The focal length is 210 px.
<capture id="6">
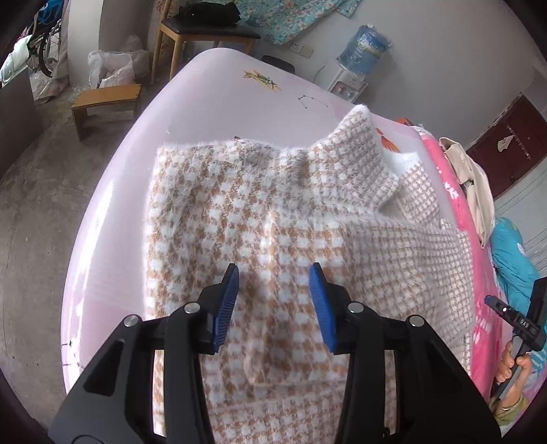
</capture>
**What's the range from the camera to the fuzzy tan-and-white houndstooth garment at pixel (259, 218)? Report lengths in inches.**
approximately 5.6 inches

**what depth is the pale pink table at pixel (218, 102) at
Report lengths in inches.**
approximately 8.7 inches

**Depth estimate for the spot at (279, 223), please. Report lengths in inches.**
approximately 5.5 inches

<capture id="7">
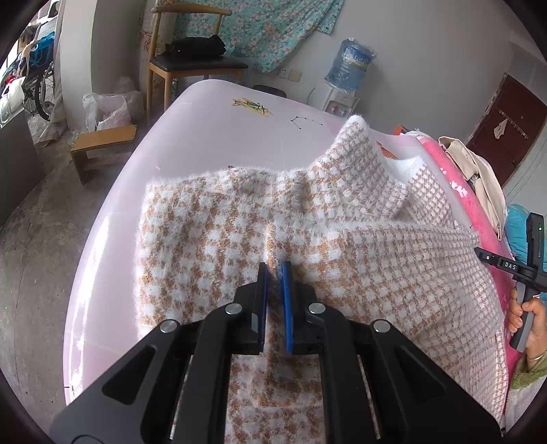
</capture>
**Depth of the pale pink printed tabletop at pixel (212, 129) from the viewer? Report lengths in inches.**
approximately 9.2 inches

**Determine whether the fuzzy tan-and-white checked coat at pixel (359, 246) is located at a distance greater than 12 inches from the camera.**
nope

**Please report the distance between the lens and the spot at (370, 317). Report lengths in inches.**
approximately 4.3 inches

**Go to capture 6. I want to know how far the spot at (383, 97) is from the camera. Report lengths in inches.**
approximately 56.6 inches

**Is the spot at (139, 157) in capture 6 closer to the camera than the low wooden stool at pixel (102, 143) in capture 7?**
yep

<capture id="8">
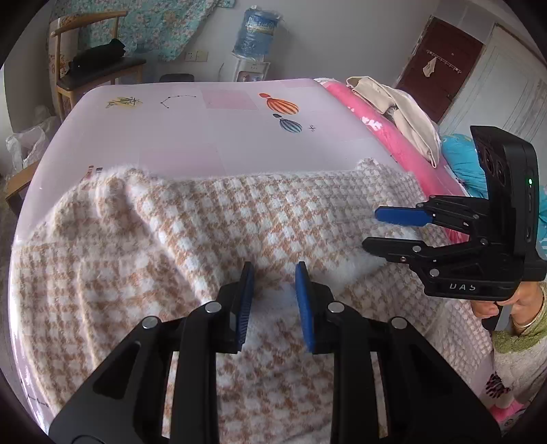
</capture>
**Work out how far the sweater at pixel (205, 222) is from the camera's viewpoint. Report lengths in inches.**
approximately 5.0 inches

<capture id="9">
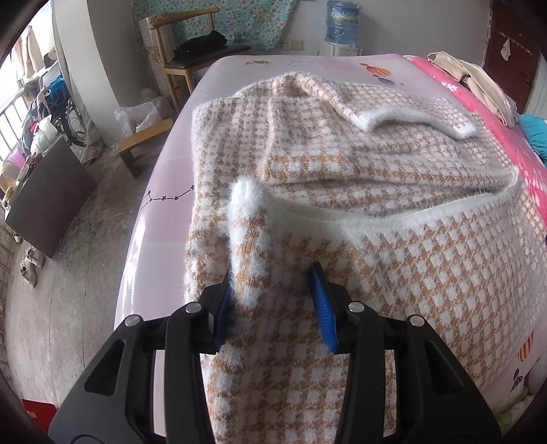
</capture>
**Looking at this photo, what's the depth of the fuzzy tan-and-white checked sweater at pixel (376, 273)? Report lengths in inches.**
approximately 4.1 inches

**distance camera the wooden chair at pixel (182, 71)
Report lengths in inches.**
approximately 28.9 inches

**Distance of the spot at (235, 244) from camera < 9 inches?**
yep

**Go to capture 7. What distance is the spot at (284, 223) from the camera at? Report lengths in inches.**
approximately 5.4 inches

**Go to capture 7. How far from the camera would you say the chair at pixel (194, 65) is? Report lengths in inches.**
approximately 24.8 inches

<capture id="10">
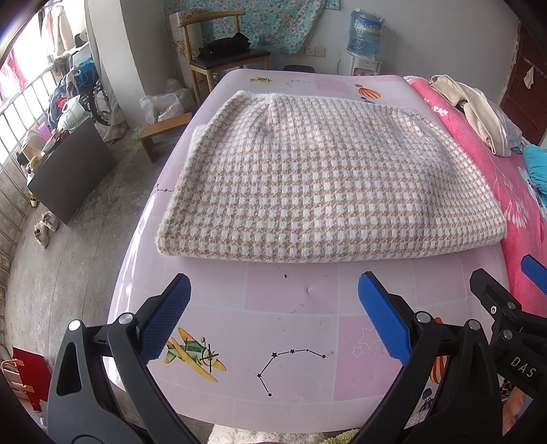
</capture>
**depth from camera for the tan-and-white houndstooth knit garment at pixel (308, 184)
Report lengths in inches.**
approximately 9.0 inches

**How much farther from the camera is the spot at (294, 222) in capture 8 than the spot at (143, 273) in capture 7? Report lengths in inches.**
2.1 inches

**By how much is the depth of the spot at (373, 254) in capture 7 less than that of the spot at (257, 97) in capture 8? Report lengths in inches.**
9.1 inches

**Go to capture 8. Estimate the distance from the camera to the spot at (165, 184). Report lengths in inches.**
approximately 4.8 inches

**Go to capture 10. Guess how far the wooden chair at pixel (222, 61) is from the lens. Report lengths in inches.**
approximately 32.9 inches

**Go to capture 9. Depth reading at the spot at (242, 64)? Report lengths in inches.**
approximately 15.0 inches

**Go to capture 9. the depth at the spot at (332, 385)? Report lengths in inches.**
approximately 3.3 inches

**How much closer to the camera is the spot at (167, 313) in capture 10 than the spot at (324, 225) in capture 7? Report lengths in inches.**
2.9 inches

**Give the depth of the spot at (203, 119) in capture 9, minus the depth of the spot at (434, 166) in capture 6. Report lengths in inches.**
-8.0 inches

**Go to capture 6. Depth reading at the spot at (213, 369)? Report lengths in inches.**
approximately 3.7 inches

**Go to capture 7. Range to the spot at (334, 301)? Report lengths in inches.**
approximately 4.4 inches

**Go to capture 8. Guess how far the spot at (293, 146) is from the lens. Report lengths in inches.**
approximately 11.0 inches

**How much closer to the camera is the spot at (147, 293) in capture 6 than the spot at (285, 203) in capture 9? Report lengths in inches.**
1.3 inches

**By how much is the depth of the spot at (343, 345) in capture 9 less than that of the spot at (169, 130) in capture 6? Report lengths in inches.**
4.5 inches

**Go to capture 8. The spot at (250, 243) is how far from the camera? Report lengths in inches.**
approximately 5.3 inches

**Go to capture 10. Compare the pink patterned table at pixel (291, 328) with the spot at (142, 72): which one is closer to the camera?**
the pink patterned table at pixel (291, 328)

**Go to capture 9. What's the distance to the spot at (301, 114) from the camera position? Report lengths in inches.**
approximately 7.2 inches

